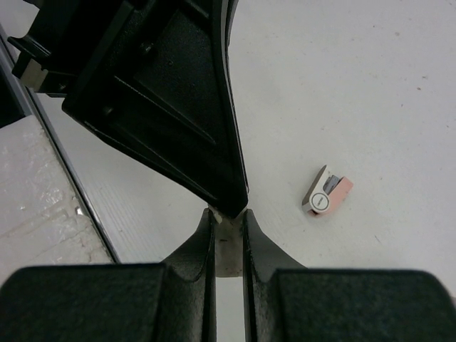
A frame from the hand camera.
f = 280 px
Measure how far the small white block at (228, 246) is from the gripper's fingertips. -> 2.0 centimetres
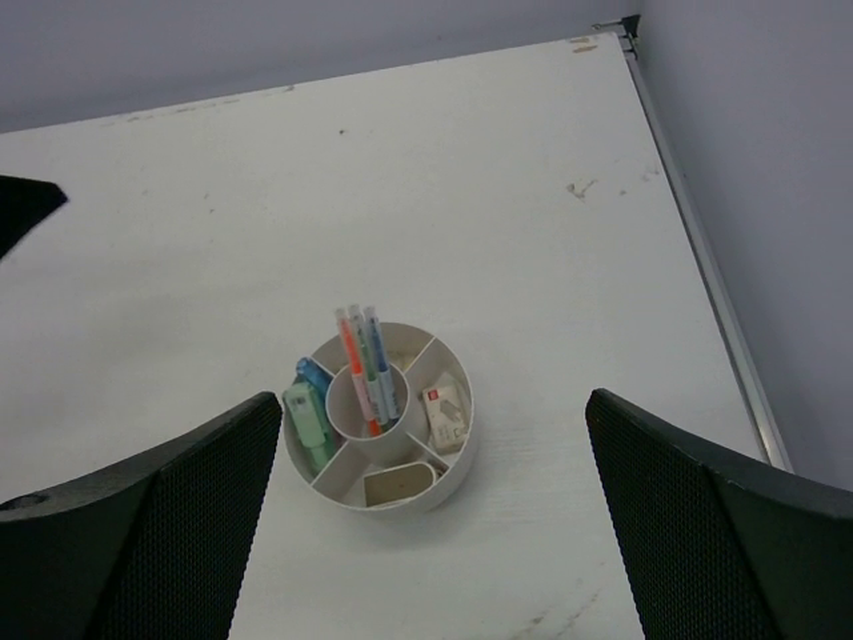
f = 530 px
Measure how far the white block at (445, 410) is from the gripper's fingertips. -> 29.8 centimetres
